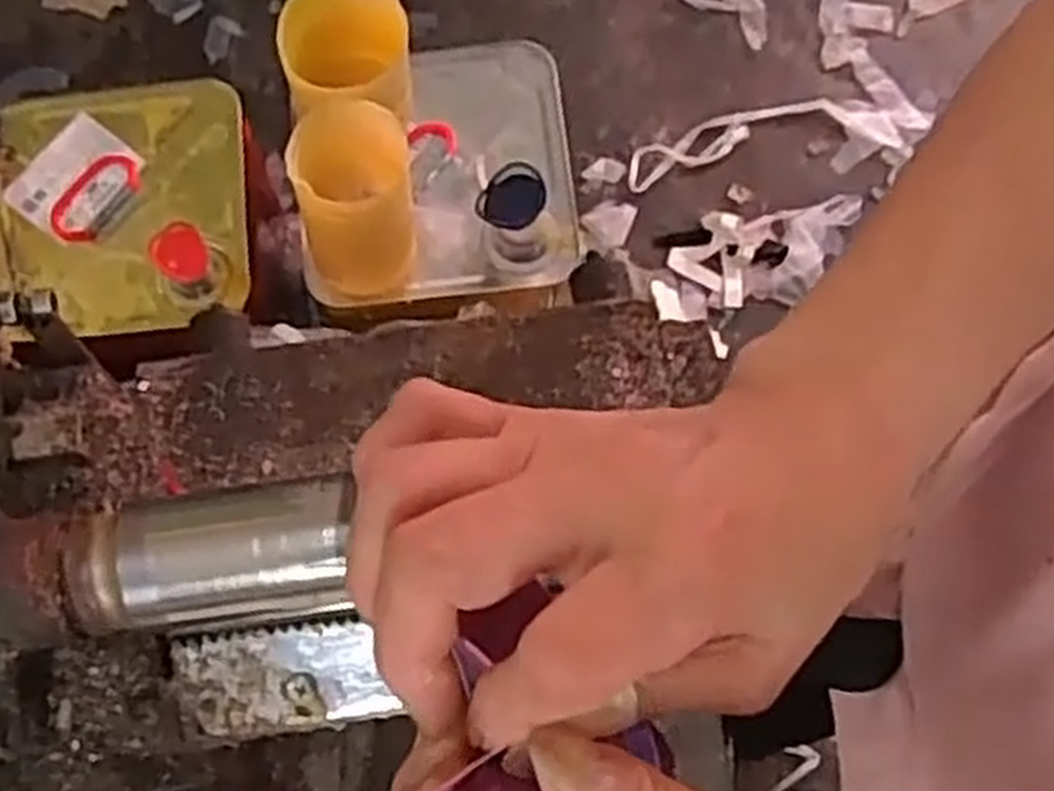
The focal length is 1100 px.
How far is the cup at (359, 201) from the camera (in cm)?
86.1
